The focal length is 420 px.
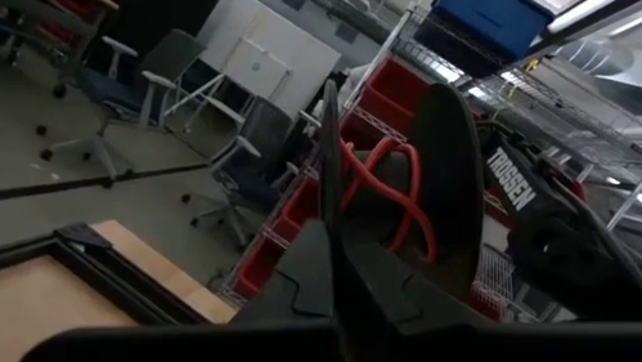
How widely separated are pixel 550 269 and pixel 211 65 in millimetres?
4848

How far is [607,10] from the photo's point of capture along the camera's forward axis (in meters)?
2.118

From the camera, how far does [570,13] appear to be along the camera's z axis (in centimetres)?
236.1

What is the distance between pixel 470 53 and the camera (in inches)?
72.95

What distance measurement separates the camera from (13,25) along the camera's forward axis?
3044 mm

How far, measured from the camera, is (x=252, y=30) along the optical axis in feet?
15.253

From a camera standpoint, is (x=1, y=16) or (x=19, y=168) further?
(x=1, y=16)

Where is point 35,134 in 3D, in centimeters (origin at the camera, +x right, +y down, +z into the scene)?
(-188.9, -30.4, 261.1)

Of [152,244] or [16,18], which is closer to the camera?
[152,244]

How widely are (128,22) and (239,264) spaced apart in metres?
2.748

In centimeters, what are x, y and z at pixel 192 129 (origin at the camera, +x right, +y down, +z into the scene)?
(-149.7, -59.6, 472.8)

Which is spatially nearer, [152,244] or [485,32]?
[485,32]

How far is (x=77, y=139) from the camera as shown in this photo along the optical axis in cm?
279.1

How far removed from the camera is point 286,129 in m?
3.383

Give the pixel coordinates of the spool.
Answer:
(418, 215)

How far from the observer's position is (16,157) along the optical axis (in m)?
2.209

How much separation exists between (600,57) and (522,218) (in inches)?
151.60

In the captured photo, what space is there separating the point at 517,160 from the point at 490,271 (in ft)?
6.269
